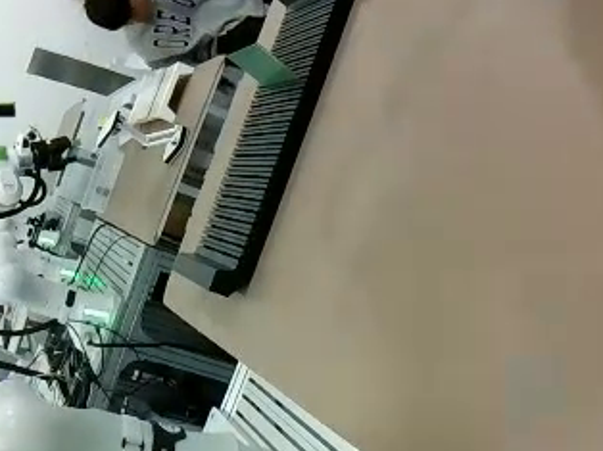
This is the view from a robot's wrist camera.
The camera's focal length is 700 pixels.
Q: Which is the more distant of the rack @ (265, 131) and the spot at pixel (91, 317)? Answer in JSON.
A: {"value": "spot at pixel (91, 317)"}
Q: The rack @ (265, 131) to the spot at pixel (365, 137), how far, in cm? Answer in JSON.
A: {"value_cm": 23}
Q: I'm trying to tell which is farther from the camera, the spot at pixel (273, 185) or the spot at pixel (544, 238). Answer in JSON.
A: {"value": "spot at pixel (273, 185)"}
